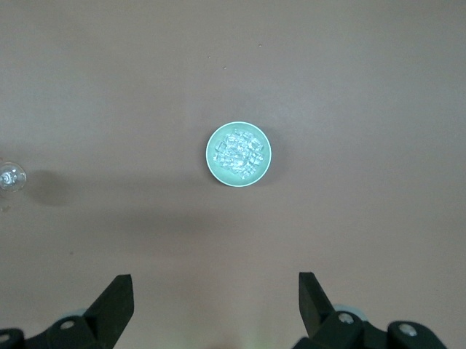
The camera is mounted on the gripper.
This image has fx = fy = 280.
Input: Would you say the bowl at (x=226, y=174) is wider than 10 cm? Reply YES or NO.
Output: YES.
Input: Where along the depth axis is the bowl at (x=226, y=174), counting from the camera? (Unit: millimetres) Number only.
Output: 615
